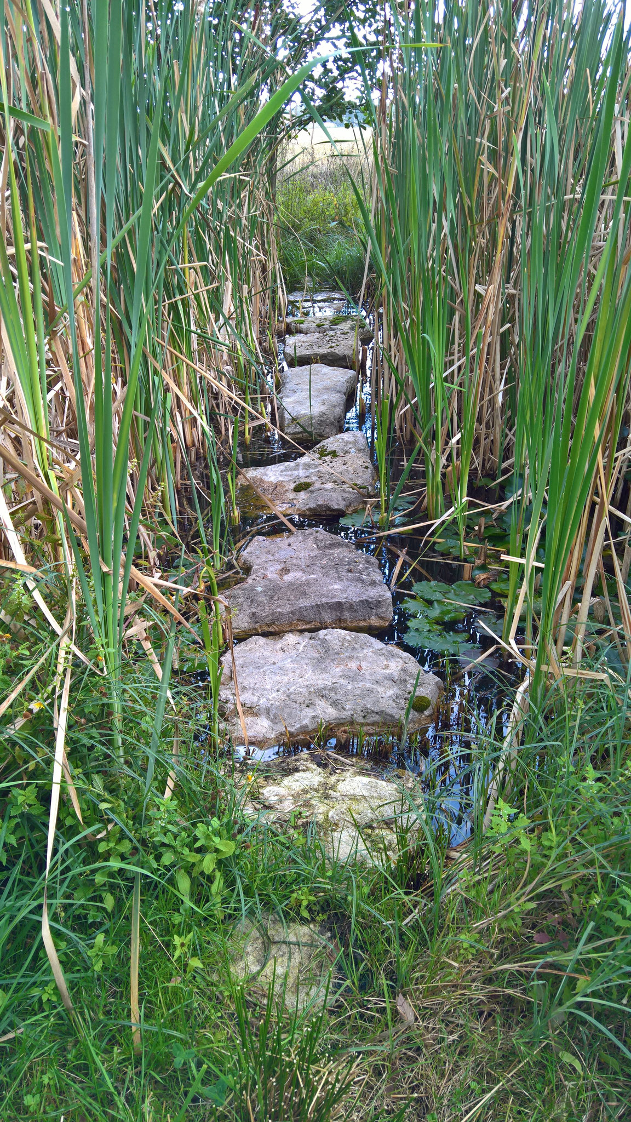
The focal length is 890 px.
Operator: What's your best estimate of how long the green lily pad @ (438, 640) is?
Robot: About 0.21 m
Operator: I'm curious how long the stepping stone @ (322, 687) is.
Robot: About 0.56 m
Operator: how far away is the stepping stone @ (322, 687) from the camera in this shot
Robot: About 2.25 m
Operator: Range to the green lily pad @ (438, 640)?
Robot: About 2.49 m
